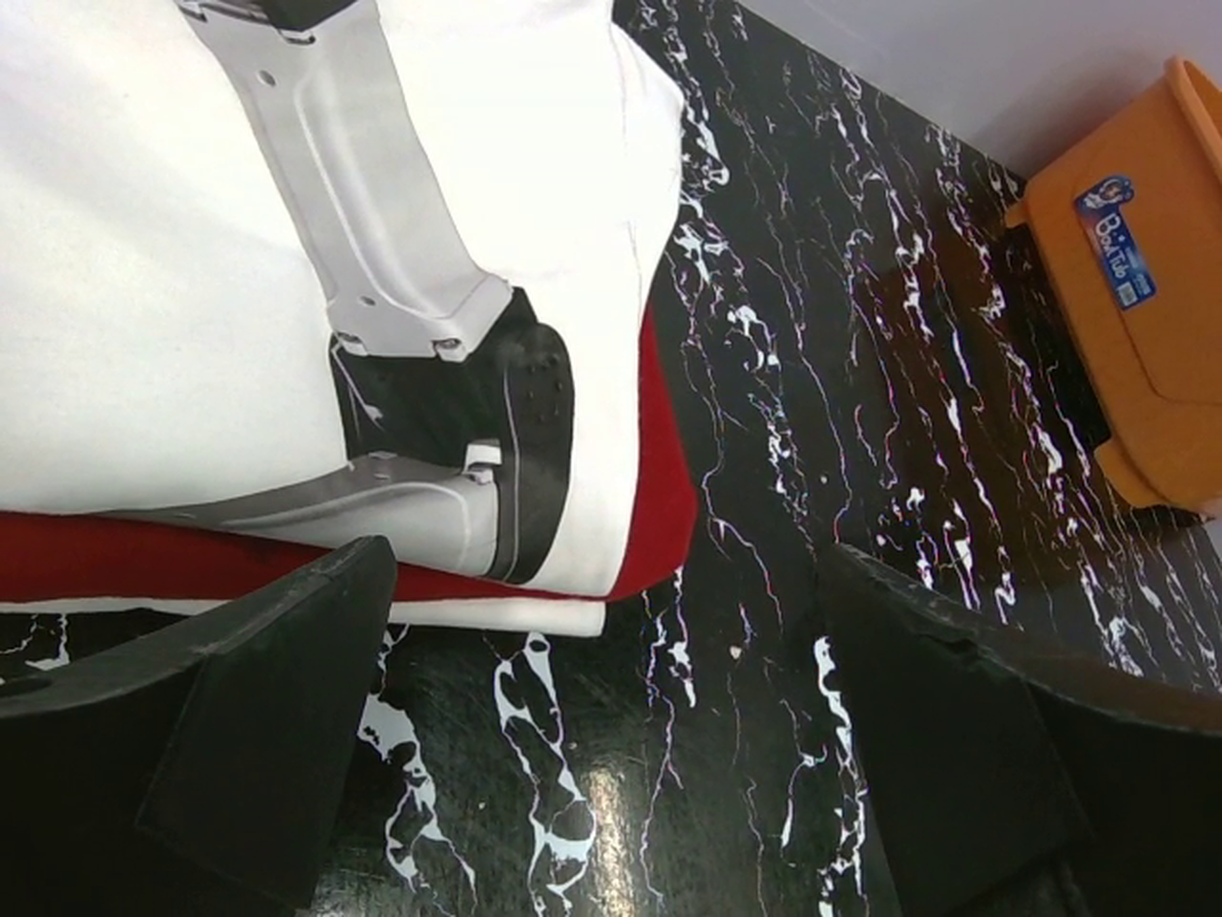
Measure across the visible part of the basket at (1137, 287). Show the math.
Real size ≈ 32.2 cm
Edge pixels: (1114, 117), (1114, 486)
Size in the image = 486 - 117 = 369 px
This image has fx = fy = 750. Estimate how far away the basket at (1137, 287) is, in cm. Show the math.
Distance = focal length · real size / size in the image = 750 · 32.2 / 369 = 65.4 cm
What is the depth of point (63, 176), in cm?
14.3
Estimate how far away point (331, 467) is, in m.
0.153
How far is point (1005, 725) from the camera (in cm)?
8.0
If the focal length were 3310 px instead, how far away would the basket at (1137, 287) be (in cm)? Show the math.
Distance = focal length · real size / size in the image = 3310 · 32.2 / 369 = 288.8 cm
